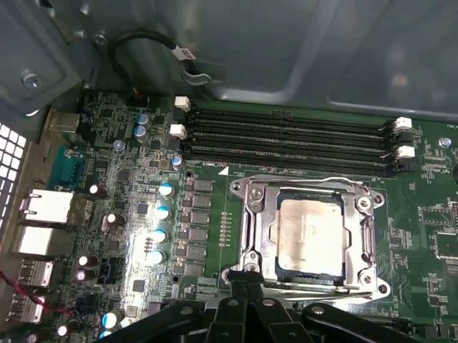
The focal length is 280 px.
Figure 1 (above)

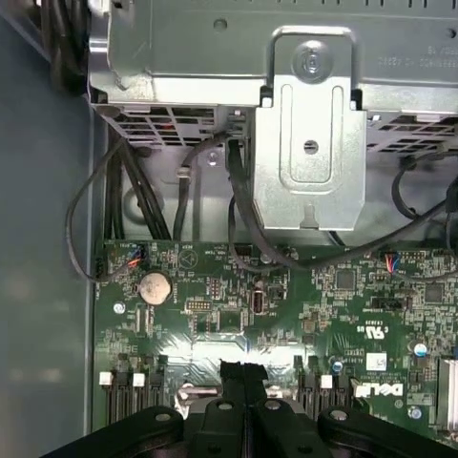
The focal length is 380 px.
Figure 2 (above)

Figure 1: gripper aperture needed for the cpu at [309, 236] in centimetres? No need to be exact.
About 4 cm across.
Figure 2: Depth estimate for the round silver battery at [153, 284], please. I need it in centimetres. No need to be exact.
Roughly 24 cm.
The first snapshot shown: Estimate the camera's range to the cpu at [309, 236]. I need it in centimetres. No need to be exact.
About 17 cm.
